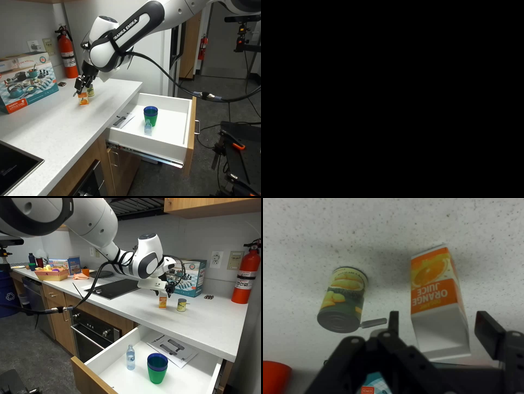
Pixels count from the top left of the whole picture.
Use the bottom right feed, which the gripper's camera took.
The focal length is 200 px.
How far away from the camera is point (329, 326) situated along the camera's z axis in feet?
0.679

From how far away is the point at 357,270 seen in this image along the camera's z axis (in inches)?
9.00

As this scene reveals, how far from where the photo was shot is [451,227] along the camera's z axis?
7.09 inches

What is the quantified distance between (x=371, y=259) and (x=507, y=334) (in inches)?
5.83

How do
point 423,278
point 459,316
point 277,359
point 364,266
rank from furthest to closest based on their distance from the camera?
1. point 277,359
2. point 364,266
3. point 423,278
4. point 459,316

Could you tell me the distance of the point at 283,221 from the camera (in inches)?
7.39

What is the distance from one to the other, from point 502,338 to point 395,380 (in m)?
0.070

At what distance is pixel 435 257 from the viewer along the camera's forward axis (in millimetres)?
184

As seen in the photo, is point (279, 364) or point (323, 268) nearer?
point (323, 268)

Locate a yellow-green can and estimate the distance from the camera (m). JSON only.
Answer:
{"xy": [344, 298], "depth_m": 0.199}

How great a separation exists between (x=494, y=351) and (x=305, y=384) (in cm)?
57.0

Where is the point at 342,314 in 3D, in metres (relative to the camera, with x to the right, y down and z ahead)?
(-0.049, 0.017, 0.192)

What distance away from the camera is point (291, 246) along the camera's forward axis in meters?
0.209

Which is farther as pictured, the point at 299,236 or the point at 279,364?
the point at 279,364

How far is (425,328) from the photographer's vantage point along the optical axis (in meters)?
0.157

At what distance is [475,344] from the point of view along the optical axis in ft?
1.188

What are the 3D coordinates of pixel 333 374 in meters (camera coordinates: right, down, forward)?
(-0.027, 0.035, 0.090)
